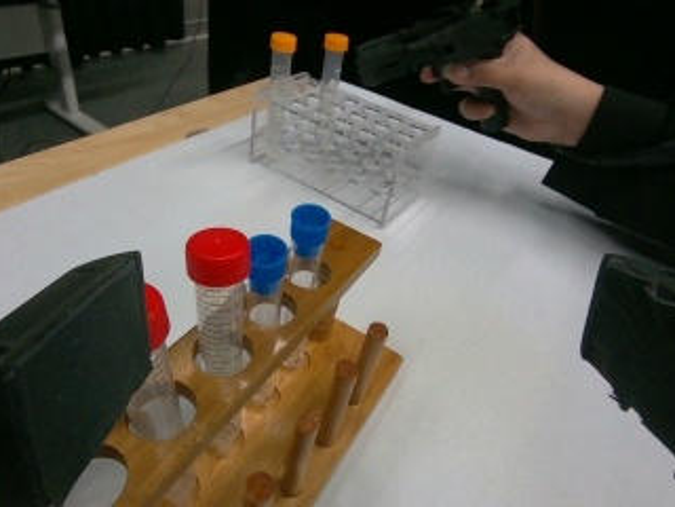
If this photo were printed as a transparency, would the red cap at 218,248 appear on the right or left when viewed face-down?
right
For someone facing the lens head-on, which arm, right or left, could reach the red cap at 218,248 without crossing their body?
right
